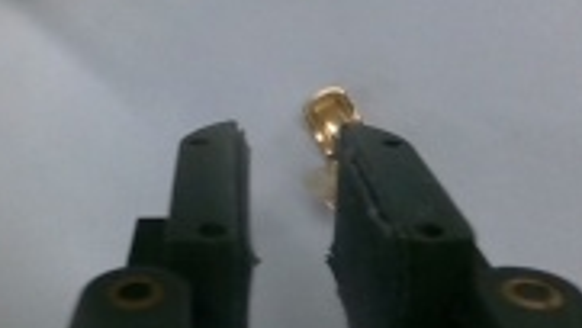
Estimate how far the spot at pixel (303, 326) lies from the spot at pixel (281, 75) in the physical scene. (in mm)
49 mm
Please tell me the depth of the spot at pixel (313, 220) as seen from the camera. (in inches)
5.4 in
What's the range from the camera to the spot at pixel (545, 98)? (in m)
0.134 m
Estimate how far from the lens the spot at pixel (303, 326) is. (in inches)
5.4 in
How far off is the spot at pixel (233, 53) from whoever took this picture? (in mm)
141 mm
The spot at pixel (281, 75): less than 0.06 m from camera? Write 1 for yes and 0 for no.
0
